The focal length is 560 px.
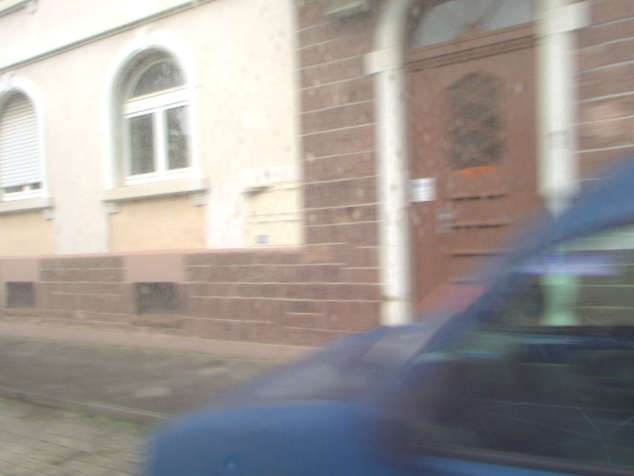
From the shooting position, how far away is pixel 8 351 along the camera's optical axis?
24.8 ft

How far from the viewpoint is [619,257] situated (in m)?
1.20

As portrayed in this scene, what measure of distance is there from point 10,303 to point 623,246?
9.74 meters

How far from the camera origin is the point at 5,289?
9.02m

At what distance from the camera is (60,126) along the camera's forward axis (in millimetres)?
8243

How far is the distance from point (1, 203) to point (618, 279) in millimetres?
9619

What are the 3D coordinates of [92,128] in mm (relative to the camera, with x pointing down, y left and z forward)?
(-1463, 3140, 7874)

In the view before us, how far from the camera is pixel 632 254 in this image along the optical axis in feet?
3.84

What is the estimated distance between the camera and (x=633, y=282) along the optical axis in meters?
1.17

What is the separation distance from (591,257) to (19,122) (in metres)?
9.78

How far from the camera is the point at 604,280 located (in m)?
1.19

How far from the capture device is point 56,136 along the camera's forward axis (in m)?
8.27

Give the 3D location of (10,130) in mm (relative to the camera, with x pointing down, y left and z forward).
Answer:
(-1664, 5008, 9201)

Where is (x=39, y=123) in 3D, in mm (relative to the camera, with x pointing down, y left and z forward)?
(-1648, 4200, 8537)

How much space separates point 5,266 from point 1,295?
49 centimetres

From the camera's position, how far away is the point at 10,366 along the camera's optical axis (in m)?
6.58
